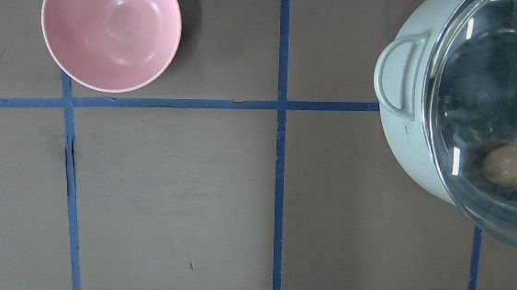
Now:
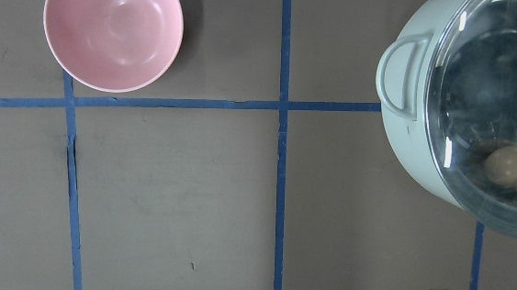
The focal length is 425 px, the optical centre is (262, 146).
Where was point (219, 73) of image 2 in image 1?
[217, 73]
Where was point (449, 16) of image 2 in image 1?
[447, 16]
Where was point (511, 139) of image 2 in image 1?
[510, 138]
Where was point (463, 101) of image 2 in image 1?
[461, 101]
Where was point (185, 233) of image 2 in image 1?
[183, 233]
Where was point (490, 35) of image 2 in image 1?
[488, 34]
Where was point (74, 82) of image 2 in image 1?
[73, 82]
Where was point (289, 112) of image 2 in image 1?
[288, 112]
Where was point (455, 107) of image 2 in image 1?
[453, 107]
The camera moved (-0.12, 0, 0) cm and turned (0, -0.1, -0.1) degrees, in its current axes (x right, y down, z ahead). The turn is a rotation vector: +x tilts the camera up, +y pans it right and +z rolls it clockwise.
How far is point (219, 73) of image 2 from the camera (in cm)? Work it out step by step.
Match in image 1: (217, 73)
Lens distortion: small
Without the rotation = (217, 73) rotated by (0, 0.1, 0.1) degrees = (218, 73)
Disparity in x = 218 - 219 = -1 px, too small to triangulate
Depth by eye ~ 47.5 cm
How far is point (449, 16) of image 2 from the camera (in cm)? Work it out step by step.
Match in image 1: (447, 16)
Lens distortion: small
Without the rotation = (447, 16) rotated by (0, 0.1, 0.1) degrees = (448, 16)
Disparity in x = 448 - 449 = -1 px, too small to triangulate
Depth by eye ~ 34.3 cm
